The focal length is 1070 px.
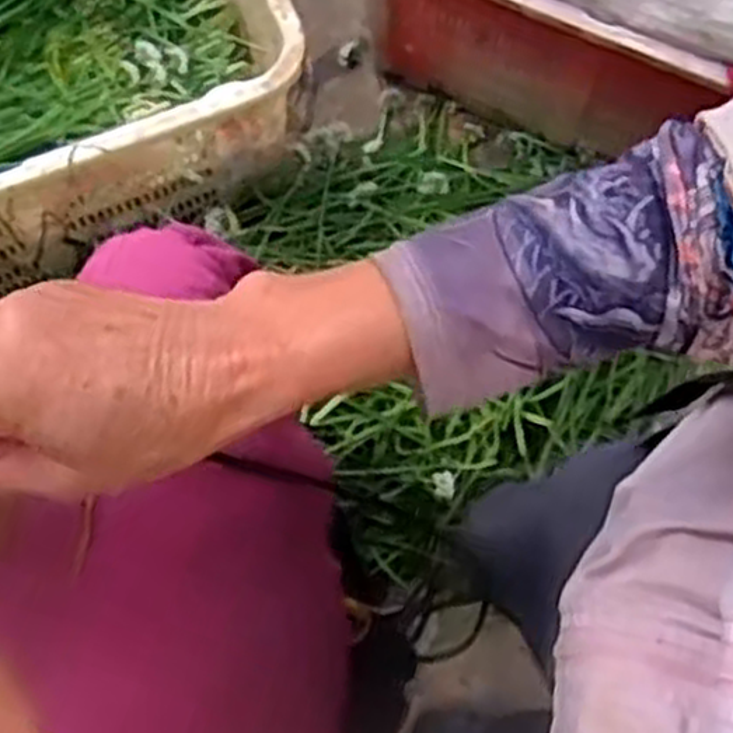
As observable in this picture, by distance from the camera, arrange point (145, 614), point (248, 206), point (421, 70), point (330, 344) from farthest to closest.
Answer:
point (421, 70) → point (248, 206) → point (145, 614) → point (330, 344)

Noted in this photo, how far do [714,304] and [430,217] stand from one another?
3.322 feet

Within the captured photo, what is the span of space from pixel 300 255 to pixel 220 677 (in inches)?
18.97

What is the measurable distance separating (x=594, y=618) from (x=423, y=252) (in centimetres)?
17.7

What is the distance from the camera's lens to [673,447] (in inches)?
19.58

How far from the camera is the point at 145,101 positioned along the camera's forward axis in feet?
4.19

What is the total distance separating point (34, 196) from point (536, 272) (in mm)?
881

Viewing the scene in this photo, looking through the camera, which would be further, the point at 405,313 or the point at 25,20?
the point at 25,20

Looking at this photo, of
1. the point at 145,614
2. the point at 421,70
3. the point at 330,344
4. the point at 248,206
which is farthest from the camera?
the point at 421,70

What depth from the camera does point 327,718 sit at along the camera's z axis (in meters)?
1.24

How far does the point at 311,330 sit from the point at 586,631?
0.18m

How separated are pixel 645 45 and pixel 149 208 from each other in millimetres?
607

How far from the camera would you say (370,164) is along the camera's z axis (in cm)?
139.9

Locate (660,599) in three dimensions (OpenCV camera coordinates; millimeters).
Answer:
(117, 90, 437)

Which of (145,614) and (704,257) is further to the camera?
(145,614)

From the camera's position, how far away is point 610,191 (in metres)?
0.37

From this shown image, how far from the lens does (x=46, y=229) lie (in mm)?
1213

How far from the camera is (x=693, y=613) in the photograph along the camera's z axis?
0.43m

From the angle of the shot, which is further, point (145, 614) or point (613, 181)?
point (145, 614)

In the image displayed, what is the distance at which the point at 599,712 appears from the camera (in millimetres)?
430

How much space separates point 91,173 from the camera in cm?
115.5

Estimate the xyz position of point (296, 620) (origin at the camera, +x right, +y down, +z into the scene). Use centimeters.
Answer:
(-7.7, 27.7, 124.0)

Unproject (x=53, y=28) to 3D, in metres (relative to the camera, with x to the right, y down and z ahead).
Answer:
(-0.397, -0.428, 1.317)
